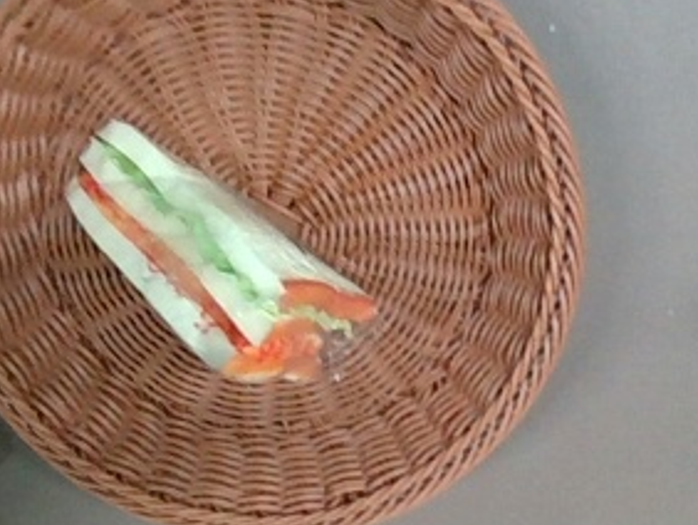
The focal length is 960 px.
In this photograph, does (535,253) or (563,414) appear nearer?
(535,253)

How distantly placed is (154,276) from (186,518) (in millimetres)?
133

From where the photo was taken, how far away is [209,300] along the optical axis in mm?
381

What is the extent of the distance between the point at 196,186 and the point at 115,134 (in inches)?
2.17

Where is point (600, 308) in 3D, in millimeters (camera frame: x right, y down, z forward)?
(131, 24, 493)

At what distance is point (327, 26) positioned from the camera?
17.83 inches

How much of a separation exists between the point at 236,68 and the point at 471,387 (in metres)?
0.188

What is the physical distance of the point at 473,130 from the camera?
1.509ft

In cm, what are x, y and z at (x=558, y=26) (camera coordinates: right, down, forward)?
(10.0, -11.2, 46.4)

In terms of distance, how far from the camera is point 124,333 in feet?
1.598

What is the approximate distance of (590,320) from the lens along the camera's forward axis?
494 mm

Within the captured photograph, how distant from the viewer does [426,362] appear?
485 millimetres

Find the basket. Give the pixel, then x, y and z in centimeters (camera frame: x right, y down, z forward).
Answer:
(469, 63), at (5.3, -8.7, 43.0)

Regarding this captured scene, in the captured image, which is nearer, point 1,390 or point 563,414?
point 1,390

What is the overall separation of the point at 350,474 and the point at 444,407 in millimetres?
58

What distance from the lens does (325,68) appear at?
0.457 metres

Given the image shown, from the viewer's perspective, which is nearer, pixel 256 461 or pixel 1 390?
pixel 1 390

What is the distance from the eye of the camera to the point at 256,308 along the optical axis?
1.215 feet
